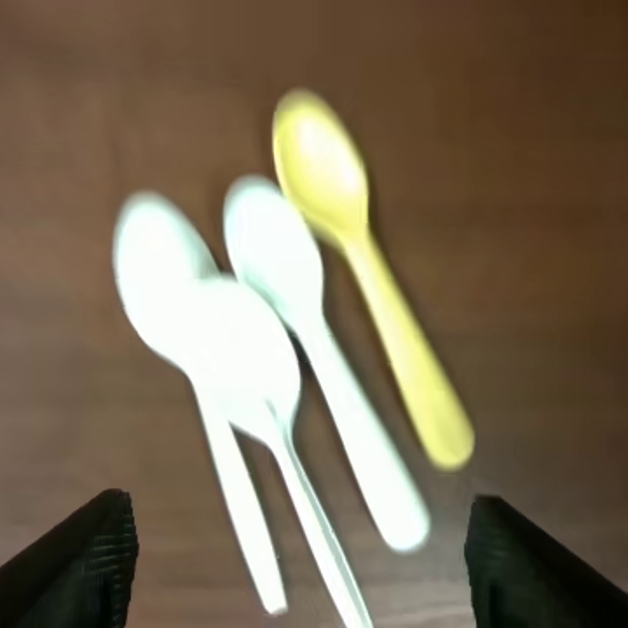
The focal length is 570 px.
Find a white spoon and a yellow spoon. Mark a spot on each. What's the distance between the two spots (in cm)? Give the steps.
White spoon: at (273, 246), depth ~ 22.2 cm
Yellow spoon: at (323, 177), depth ~ 22.5 cm
Gap in the image plane ~ 3.5 cm
Depth gap = 22.5 - 22.2 = 0.3 cm
Straight-line distance = sqrt(gap in the image plane**2 + depth gap**2) = sqrt(3.5**2 + 0.3**2) = 3.5 cm
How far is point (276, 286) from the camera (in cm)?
22.2
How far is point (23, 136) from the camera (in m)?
0.20
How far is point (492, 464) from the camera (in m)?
0.24
